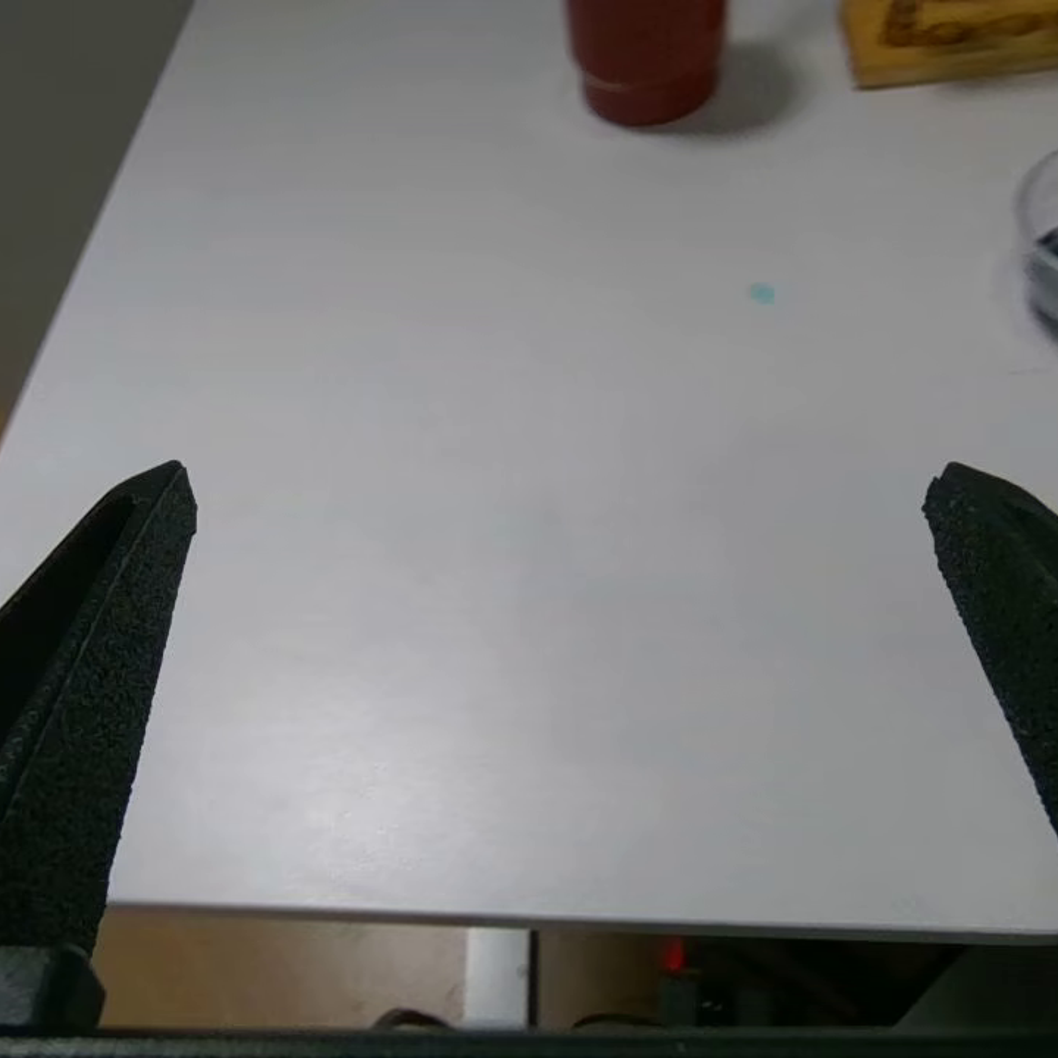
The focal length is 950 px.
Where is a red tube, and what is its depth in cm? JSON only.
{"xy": [639, 46], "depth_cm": 43.0}
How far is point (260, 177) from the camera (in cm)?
49.0
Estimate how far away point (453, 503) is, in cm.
36.1
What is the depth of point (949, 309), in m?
0.370
